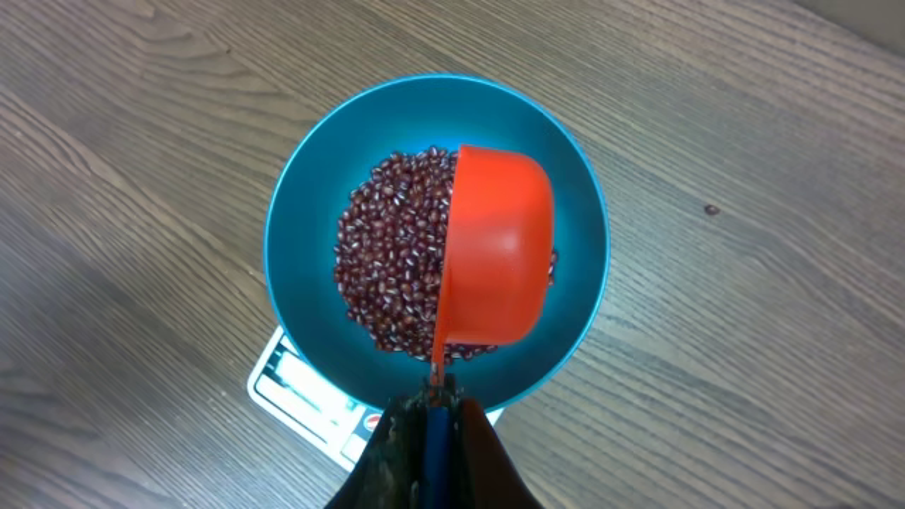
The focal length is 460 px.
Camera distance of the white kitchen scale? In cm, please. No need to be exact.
The camera is separated from the white kitchen scale by 30 cm.
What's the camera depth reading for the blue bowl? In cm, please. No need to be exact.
The z-distance from the camera to the blue bowl is 25 cm.
